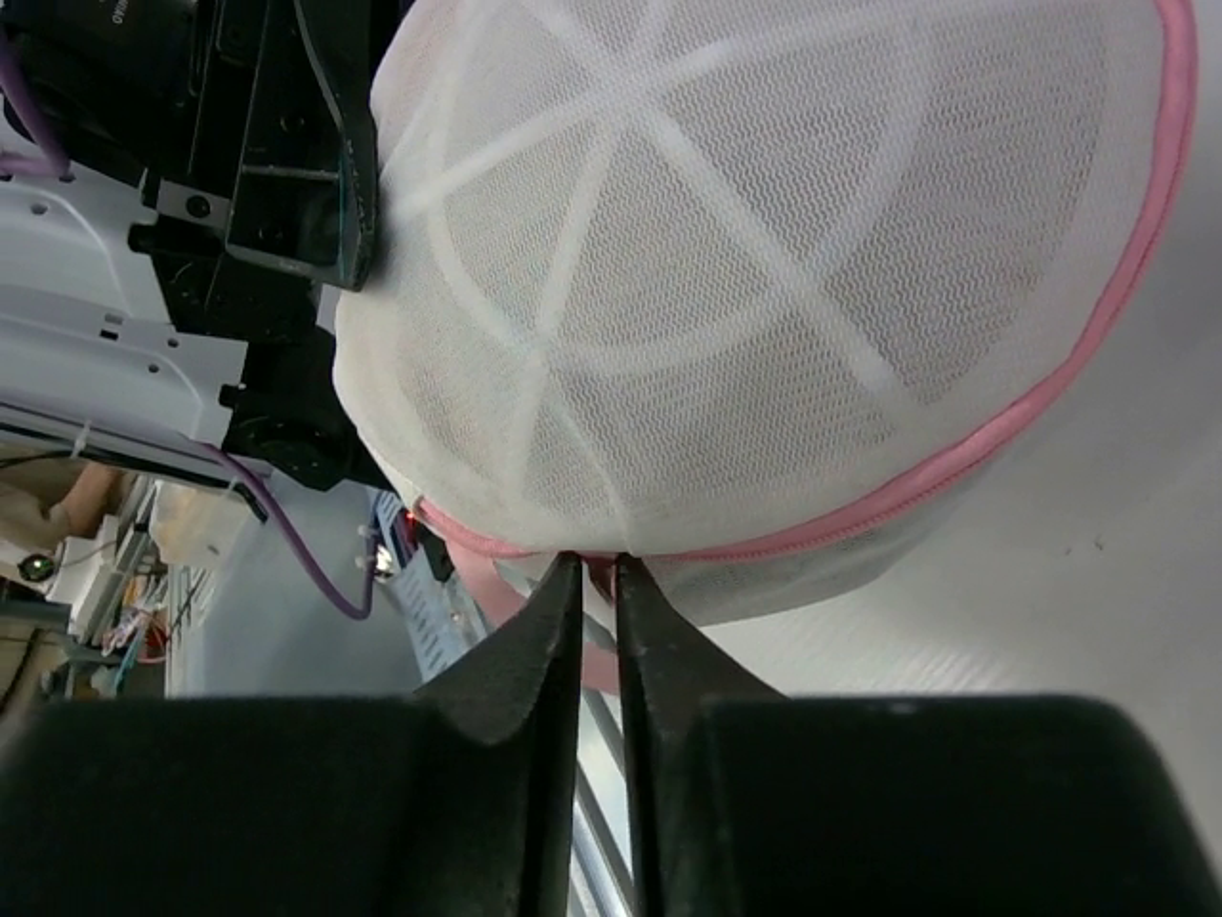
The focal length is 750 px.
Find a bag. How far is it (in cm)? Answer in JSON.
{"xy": [736, 276], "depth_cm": 11.6}
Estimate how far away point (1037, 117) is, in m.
0.11
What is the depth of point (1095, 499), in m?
0.22
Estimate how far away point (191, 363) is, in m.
0.40
